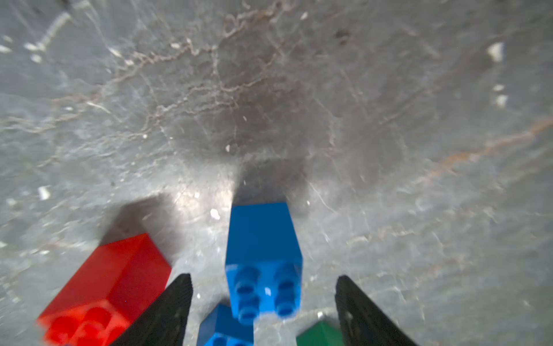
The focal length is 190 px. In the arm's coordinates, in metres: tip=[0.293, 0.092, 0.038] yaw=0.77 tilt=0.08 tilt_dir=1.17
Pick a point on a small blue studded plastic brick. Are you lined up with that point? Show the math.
Small blue studded plastic brick: pixel (263, 263)
Spot straight below the gripper: (267, 284)
Offset right in the image ≈ -0.002 m
Offset up in the image ≈ 0.022 m
Image right, in the arm's axes = (cos(yaw), sin(yaw)) = (cos(0.77), sin(0.77)) = (0.718, 0.696)
Image up, in the arm's axes = (-sin(yaw), cos(yaw)) = (-0.696, 0.718)
Move = offset right × image right + offset up × image up = -0.002 × (0.718, 0.696) + 0.022 × (-0.696, 0.718) = (-0.017, 0.014) m
Goal = tip + move = (0.293, 0.092) + (-0.017, 0.014) = (0.276, 0.106) m
Distance to move = √((-0.017)² + 0.014²) = 0.022 m
Lined up (within 0.02 m)? 0.022 ≥ 0.02, so no
